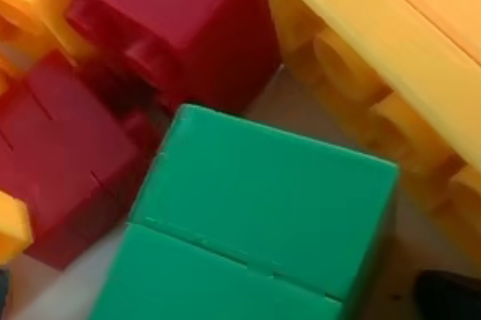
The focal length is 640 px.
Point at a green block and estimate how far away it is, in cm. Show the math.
Position in the image: (290, 205)
Edges: (159, 154), (378, 237)
Apparent size = sqrt((378 - 159)^2 + (237 - 154)^2) = 234 px
Physical size: about 3.2 cm
Depth = focal length * physical size / apparent size = 640 * 3.2 / 234 = 8.8 cm
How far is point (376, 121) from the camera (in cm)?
9.7
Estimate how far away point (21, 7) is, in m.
0.105
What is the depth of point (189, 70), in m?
0.097
